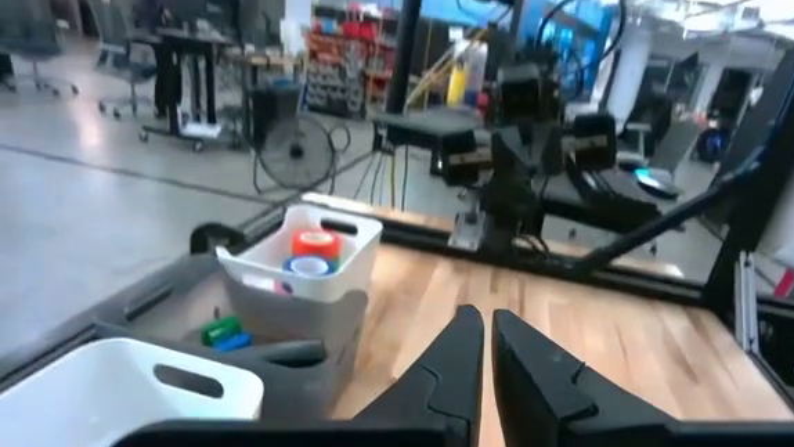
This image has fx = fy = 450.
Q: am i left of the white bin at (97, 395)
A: no
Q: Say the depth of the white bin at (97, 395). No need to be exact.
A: ~33 cm
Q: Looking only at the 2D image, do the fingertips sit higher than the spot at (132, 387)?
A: yes
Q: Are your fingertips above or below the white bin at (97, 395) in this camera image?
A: above
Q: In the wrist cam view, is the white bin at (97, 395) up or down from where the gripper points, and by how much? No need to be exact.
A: down 16 cm
